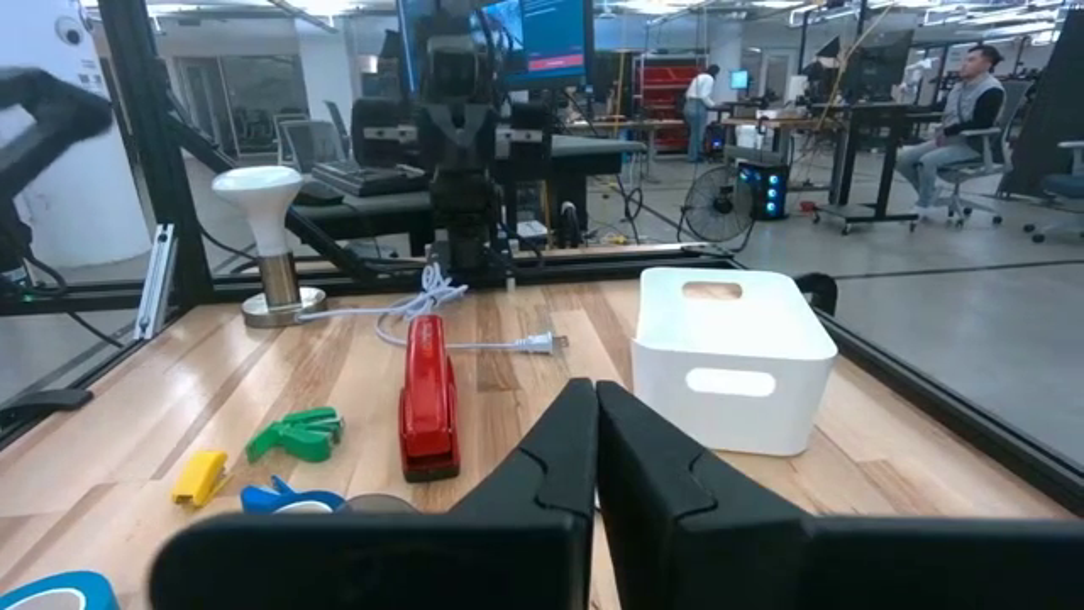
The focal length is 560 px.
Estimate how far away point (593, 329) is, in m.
0.615
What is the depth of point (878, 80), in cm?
417.1
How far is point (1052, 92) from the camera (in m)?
4.189
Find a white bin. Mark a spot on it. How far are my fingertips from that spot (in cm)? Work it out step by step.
Where the fingertips would meet: pixel (598, 406), depth ≈ 10.9 cm
White bin: pixel (732, 354), depth ≈ 37.8 cm
Forward = object depth - fingertip depth = 37.8 - 10.9 = 26.9 cm
Right of the fingertips ≈ 11.8 cm
Down from the fingertips ≈ 1.1 cm
Straight-line distance = √(forward² + right² + down²) = √(26.9² + 11.8² + 1.1²) = 29.4 cm
